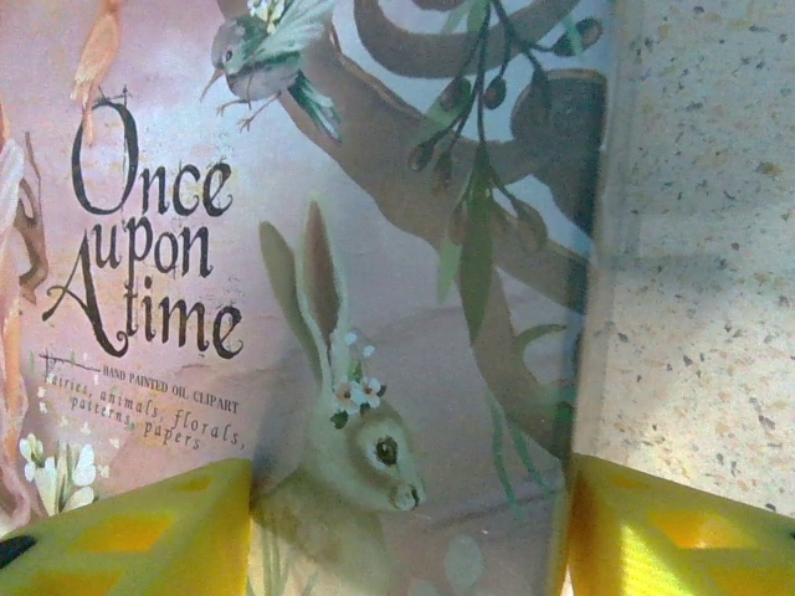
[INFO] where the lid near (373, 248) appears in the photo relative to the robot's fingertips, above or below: above
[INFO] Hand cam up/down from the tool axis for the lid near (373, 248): up
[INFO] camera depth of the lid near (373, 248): 0.079 m
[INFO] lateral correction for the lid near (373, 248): left by 0.006 m
